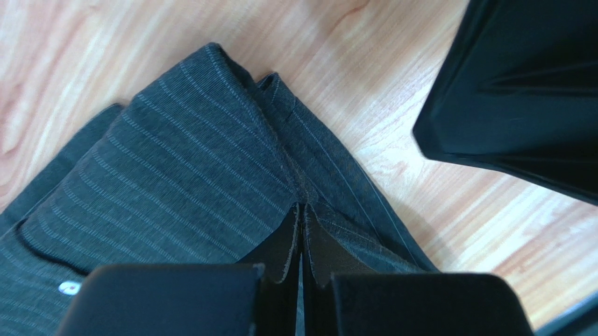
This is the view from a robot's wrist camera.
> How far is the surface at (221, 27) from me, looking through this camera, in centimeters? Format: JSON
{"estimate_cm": 15.3}
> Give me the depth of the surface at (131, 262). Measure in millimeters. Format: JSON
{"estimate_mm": 163}
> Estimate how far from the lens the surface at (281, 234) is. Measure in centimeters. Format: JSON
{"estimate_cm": 9.9}
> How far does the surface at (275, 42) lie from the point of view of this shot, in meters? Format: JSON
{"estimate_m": 0.156}
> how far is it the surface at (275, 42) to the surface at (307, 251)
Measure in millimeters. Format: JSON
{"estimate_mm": 114}
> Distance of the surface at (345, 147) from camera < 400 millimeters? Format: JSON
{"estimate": true}
